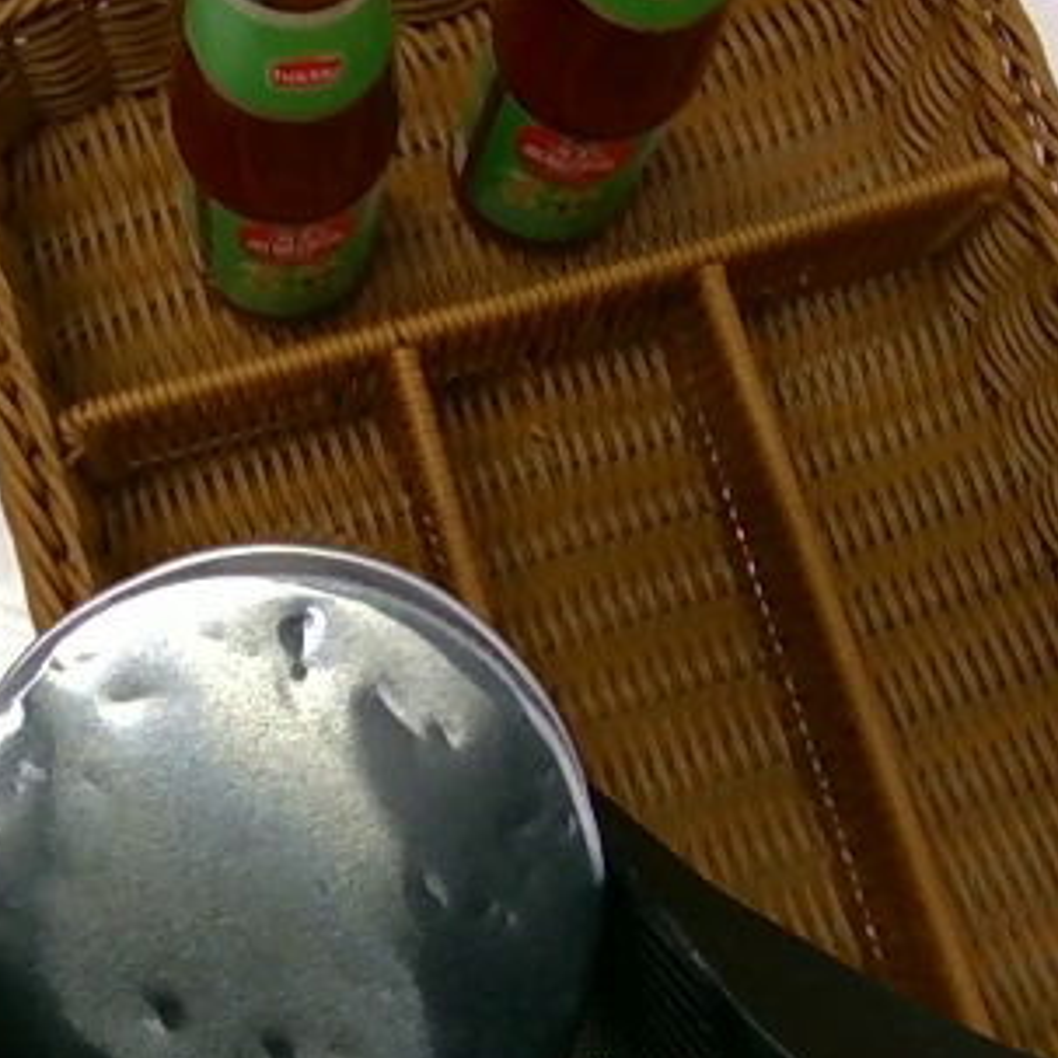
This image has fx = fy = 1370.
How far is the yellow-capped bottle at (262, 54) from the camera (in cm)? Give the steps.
Real size ≈ 4.1 cm
Edges: (183, 54), (389, 54)
Size in pixels = 389 - 183 = 206 px
Depth = focal length × real size / size in pixels = 1370 × 4.1 / 206 = 27.3 cm
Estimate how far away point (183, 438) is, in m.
0.371
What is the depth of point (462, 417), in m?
0.398
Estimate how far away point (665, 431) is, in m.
0.399
